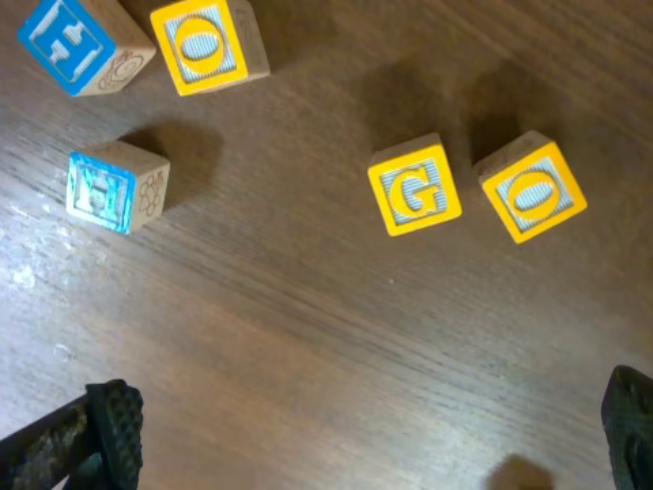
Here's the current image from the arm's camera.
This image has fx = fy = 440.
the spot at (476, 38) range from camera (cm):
17
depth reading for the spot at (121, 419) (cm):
8
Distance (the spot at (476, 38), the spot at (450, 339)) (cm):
14
